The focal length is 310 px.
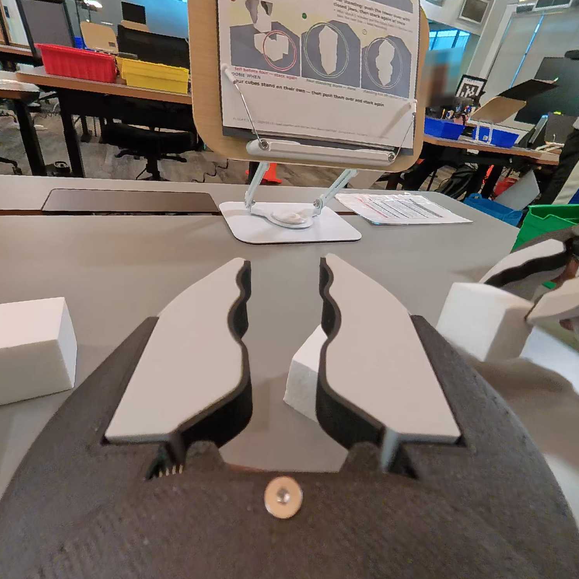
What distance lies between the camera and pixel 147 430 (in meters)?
0.06

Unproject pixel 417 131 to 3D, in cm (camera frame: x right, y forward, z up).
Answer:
(19.3, 46.9, 24.0)

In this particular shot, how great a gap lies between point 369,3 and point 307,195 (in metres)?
0.34

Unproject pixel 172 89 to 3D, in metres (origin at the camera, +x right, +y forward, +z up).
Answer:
(-0.579, 1.517, 0.988)

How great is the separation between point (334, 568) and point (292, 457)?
184 millimetres

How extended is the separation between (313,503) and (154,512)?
0.03 metres

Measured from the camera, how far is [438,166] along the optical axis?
2.66 meters

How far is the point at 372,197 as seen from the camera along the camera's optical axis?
774 mm

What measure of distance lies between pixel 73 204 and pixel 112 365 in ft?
1.68

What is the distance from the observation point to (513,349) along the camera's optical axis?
263 mm

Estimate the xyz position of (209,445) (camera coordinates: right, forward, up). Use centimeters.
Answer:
(-1.6, 6.1, -3.0)

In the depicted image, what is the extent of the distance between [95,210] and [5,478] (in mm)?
396

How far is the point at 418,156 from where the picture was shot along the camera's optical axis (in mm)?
480

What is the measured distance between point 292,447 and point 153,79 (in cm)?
179.2

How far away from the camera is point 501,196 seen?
3111 millimetres

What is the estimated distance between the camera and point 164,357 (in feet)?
0.26

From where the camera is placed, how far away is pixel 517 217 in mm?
2629

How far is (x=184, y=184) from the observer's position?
0.63 m
